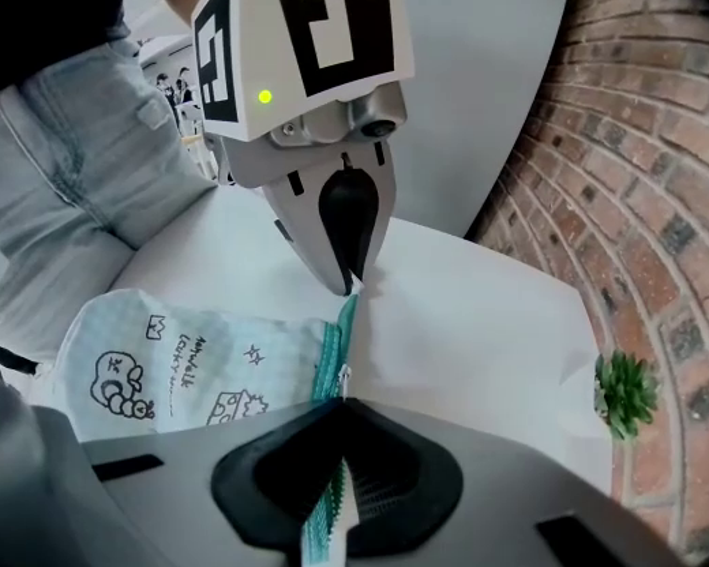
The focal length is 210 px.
> Find the depth of the point at 447,329. [mm]
166 mm.
> Find the depth of the point at 169,285. [mm]
163 mm.
> What's the depth to the point at 400,142 in mm?
492 mm.
> What's the distance between the point at 281,126 and the teal zipper at 332,346 in mm?
124 mm.
